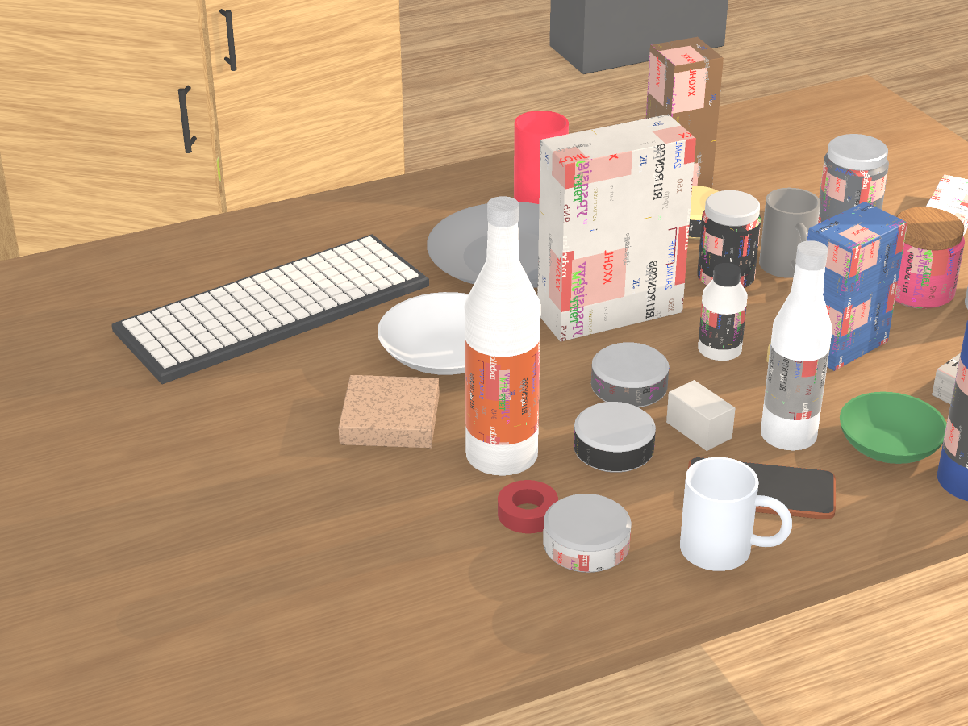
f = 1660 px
### depth from camera for the surface at 912,310
a) 1.98 m
b) 0.97 m
a

### Find the real distance, not the image one, between the jar seen at 729,235 and the box seen at 700,415.
a) 0.31 m
b) 0.17 m
a

### Taking 3 m as the threshold, is the surface at 677,114 beyond it from the camera?
a) No
b) Yes
a

